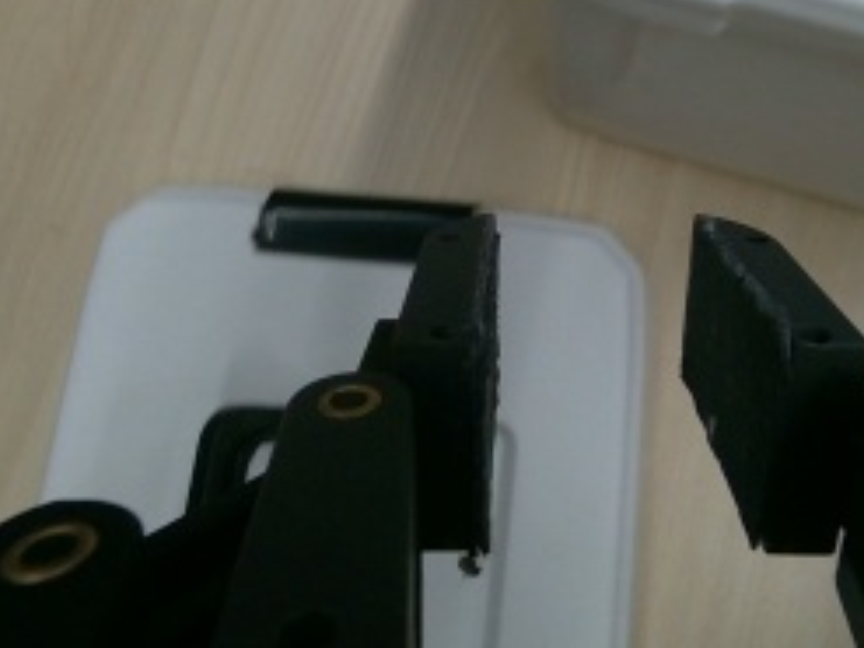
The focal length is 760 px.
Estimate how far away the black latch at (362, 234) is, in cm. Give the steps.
True size ≈ 1.9 cm
Edge pixels: (360, 256), (366, 196)
Size in pixels = √((366 - 360)² + (256 - 196)²) = 60 px
Distance = focal length × true size / size in pixels = 760 × 1.9 / 60 = 24.1 cm
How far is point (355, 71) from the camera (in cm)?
28.2
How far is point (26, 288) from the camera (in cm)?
26.8
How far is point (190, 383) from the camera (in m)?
0.231
